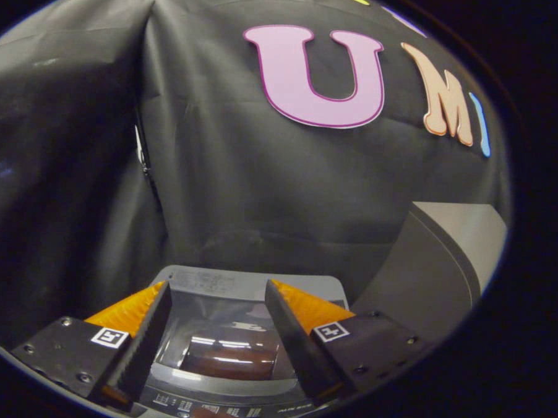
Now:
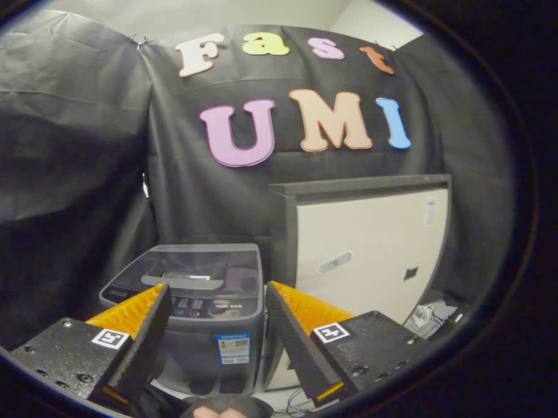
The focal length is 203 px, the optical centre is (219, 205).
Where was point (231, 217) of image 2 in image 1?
[286, 186]
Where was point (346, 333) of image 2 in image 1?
on the gripper
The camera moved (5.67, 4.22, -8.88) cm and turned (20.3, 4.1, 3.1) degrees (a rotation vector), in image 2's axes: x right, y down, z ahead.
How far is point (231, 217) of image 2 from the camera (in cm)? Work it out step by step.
In image 1: (286, 186)
Lens distortion: small
Without the rotation = (286, 186) rotated by (-20.3, -4.1, -3.1) degrees = (273, 256)
Shift in x = 273 - 231 = 42 px
Pixels from centre = 273 - 219 = 54 px
Depth = (focal length * move right - pixels from centre * move ahead) / shift = (203 * 5.67 - 54 * (-8.88)) / 42 = (1151.01 - (-479.52)) / 42 = 1630.53 / 42 = 38.8 cm
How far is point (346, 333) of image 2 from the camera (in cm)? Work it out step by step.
In image 1: it moves with the camera, so can't triangulate
Depth by eye: about 5.5 cm
